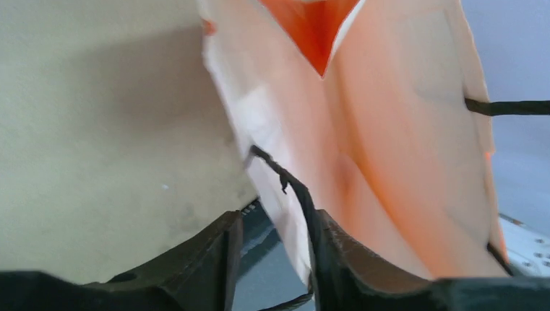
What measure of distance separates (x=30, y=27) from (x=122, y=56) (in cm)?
5.0

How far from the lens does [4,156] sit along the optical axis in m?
0.19

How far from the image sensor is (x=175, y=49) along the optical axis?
243 mm

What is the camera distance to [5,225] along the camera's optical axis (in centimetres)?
20.9

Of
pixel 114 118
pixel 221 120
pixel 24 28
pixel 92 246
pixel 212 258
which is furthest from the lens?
pixel 221 120

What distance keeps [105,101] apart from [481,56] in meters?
0.61

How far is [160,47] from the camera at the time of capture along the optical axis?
23.4cm

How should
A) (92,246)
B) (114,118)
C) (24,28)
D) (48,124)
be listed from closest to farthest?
(24,28), (48,124), (114,118), (92,246)

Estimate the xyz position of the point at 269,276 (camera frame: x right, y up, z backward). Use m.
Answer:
(-0.009, -0.200, -0.510)

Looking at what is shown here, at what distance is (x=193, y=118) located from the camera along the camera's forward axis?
0.926 ft

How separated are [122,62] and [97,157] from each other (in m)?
0.07

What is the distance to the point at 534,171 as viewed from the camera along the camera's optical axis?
22.42 inches

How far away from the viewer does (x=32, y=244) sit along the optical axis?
22.5 centimetres

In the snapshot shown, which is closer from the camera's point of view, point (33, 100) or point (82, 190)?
point (33, 100)

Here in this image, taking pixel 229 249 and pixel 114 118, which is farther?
pixel 114 118

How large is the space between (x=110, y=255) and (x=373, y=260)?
0.869 feet

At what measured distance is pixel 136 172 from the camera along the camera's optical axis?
262 millimetres

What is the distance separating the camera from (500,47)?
1.694 feet

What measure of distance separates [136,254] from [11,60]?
0.19 m

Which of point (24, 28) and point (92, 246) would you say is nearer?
point (24, 28)

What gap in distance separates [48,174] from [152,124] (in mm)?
77

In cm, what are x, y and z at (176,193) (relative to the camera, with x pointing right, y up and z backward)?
(-9.4, -3.6, -30.3)

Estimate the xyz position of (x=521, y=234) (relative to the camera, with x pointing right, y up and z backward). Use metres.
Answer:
(0.336, -0.107, -0.398)
